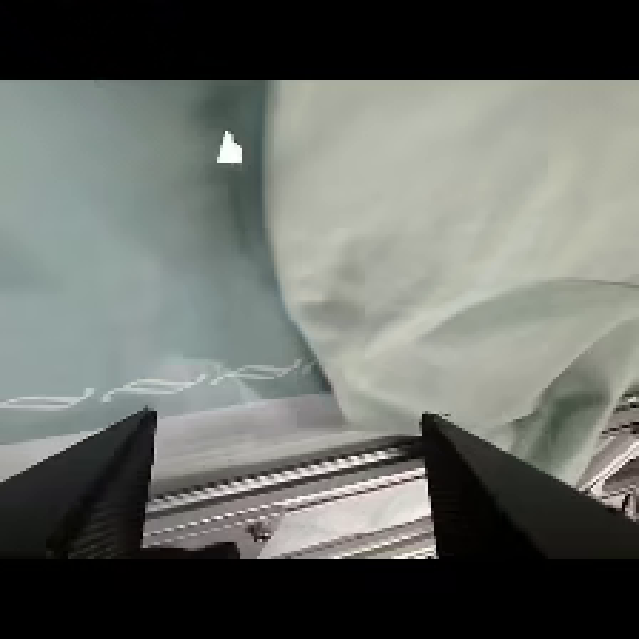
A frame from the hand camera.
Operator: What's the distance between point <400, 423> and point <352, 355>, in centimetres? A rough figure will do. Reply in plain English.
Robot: The distance from point <400, 423> to point <352, 355> is 7 centimetres.
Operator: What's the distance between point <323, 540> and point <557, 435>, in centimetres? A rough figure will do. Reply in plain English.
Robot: The distance from point <323, 540> to point <557, 435> is 16 centimetres.
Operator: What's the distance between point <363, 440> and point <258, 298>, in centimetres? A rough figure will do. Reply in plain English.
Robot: The distance from point <363, 440> to point <258, 298> is 14 centimetres.
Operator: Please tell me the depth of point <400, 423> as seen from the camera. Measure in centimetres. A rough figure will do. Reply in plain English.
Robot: In camera coordinates, point <400, 423> has a depth of 33 centimetres.
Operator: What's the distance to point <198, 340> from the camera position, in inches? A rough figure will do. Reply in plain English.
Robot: Looking through the camera, point <198, 340> is about 9 inches away.
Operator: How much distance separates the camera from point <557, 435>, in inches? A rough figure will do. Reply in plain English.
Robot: Point <557, 435> has a depth from the camera of 16 inches.
